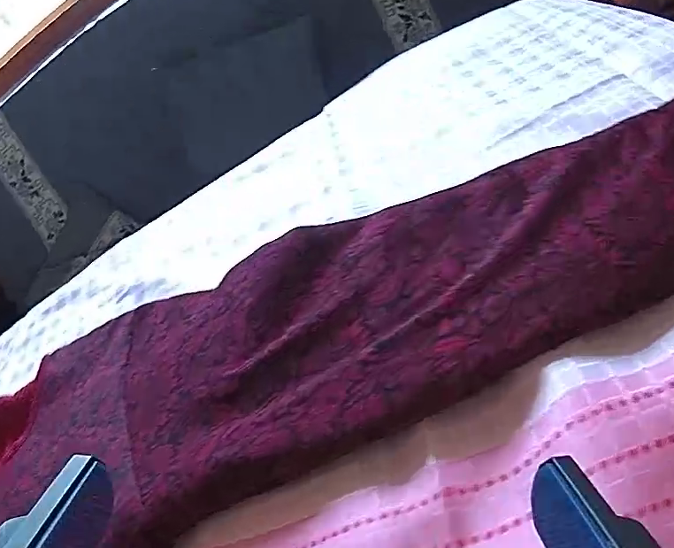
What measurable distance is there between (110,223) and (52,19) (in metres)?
0.572

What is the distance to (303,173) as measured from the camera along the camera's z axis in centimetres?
44.0

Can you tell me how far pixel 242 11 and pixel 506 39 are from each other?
781mm

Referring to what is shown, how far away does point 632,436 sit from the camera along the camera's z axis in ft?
0.528

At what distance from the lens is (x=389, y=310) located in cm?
25.2

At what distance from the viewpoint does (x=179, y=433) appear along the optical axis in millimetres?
267

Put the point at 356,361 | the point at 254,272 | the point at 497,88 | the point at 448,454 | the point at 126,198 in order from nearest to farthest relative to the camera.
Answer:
the point at 448,454 < the point at 356,361 < the point at 254,272 < the point at 497,88 < the point at 126,198

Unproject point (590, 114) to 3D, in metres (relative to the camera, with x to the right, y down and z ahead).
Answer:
(0.159, -0.102, 0.307)

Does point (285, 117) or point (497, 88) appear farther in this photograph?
point (285, 117)

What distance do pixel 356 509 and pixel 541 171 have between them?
18.8 cm

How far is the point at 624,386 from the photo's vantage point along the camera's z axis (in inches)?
6.93

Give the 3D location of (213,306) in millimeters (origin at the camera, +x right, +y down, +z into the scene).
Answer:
(-74, 19, 325)

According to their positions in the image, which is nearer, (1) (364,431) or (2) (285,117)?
(1) (364,431)

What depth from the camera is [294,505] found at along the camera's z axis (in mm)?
219

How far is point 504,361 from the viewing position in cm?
20.2

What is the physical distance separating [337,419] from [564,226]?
13.1cm

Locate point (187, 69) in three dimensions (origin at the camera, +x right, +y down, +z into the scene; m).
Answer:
(-0.301, -0.422, 1.037)

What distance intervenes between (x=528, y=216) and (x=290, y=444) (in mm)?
150

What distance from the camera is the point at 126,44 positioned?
106.8cm

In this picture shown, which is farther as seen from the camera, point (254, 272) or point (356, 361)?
point (254, 272)

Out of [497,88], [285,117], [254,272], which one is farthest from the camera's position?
[285,117]

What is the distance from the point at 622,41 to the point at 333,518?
0.381 meters

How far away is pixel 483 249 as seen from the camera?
0.249 metres
